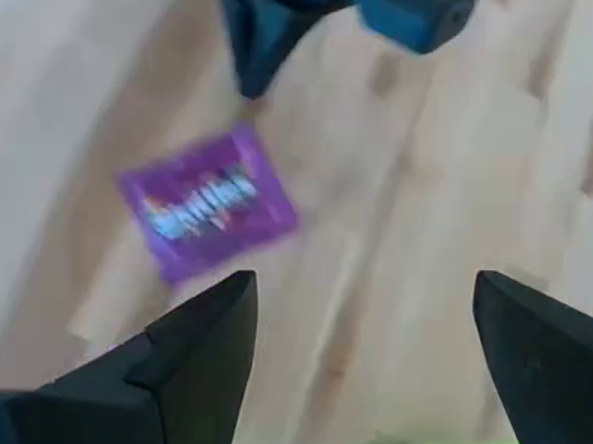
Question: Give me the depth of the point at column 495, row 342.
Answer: 94 millimeters

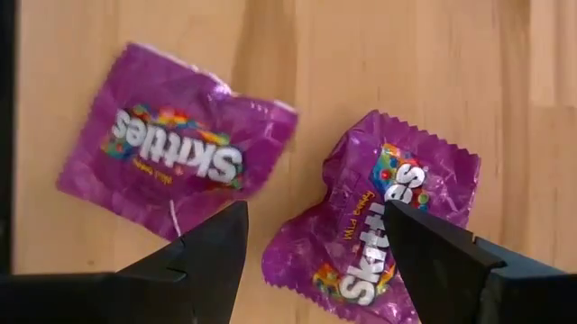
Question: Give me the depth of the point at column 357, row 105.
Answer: 122 millimeters

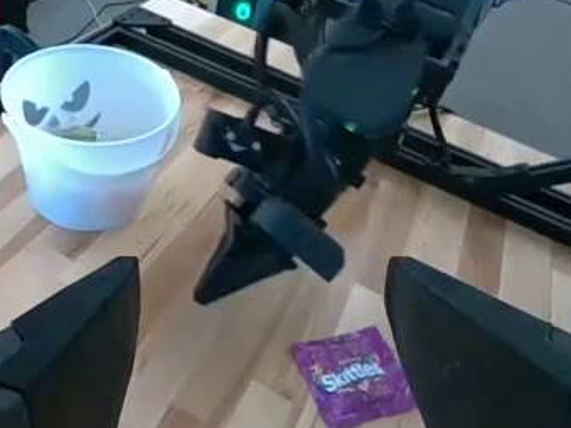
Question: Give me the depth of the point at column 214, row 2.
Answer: 2696 millimeters

